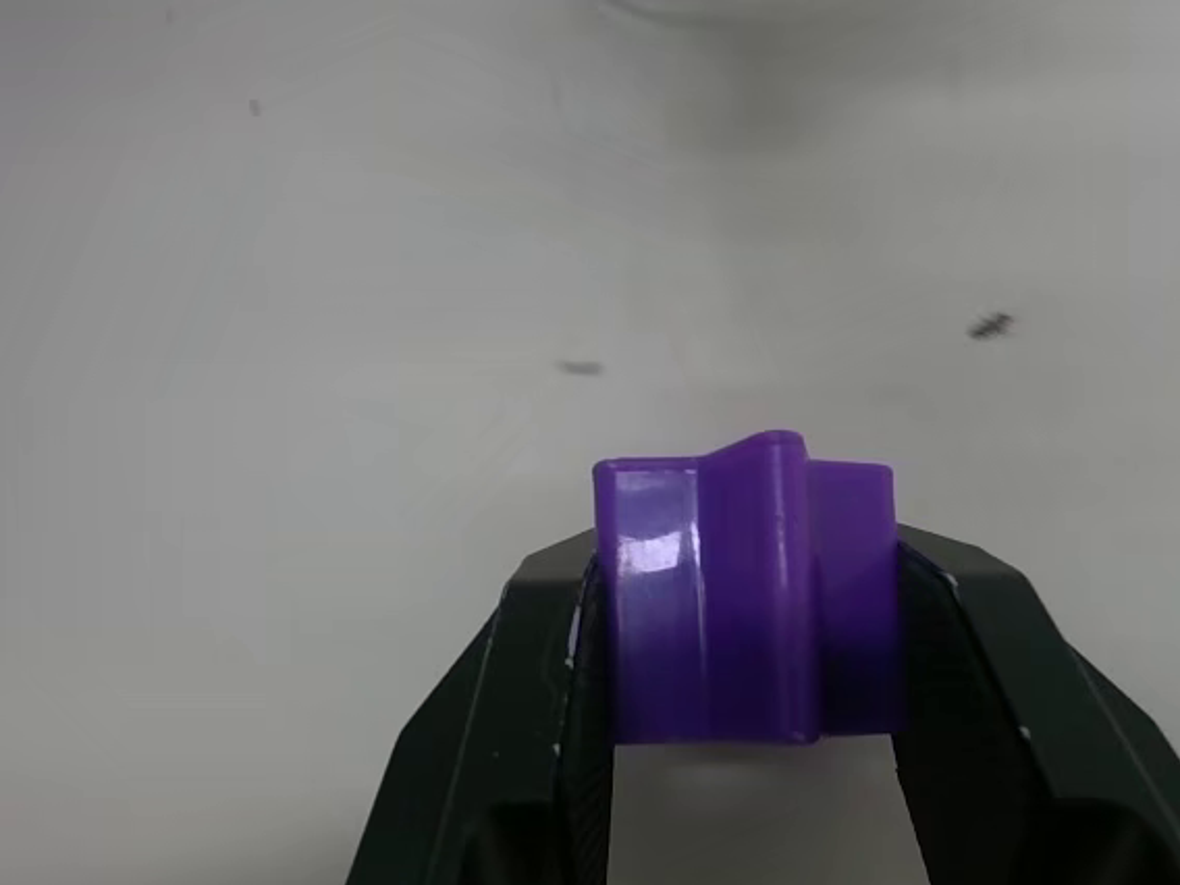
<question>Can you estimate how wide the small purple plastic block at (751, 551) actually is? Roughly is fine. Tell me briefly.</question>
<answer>roughly 3 cm</answer>
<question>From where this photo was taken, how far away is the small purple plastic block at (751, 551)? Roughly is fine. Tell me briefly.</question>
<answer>I'd say 8 cm.</answer>
